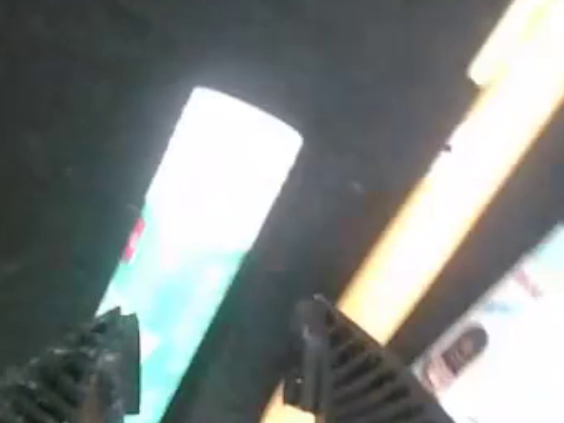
Could you tell me how far apart the point at x=126, y=138 and the point at x=455, y=151 really are?
A. 5.9 cm
B. 11.2 cm
A
For the log: distance between the point at x=286, y=93 and the point at x=2, y=204?
A. 5.6 cm
B. 3.6 cm
A
How far back from the lens is the point at x=126, y=138?
A. 7.3 cm
B. 25.2 cm
C. 3.9 cm
D. 13.6 cm
D
Need depth of the point at x=35, y=372 from the camera.
A. 15.3 cm
B. 10.8 cm
C. 5.3 cm
D. 7.6 cm
B
dist the point at x=493, y=160 to the point at x=521, y=261?
A. 0.5 cm
B. 2.5 cm
C. 1.2 cm
B
At what distance from the camera does the point at x=286, y=93 appear?
A. 33.3 cm
B. 21.3 cm
C. 13.7 cm
D. 51.8 cm
C
Along the viewing direction, how far away is the point at x=521, y=261?
A. 23.2 cm
B. 15.2 cm
C. 10.0 cm
D. 6.5 cm
B
Let me know the depth of the point at x=493, y=160.
A. 7.7 cm
B. 4.3 cm
C. 24.7 cm
D. 13.8 cm
D
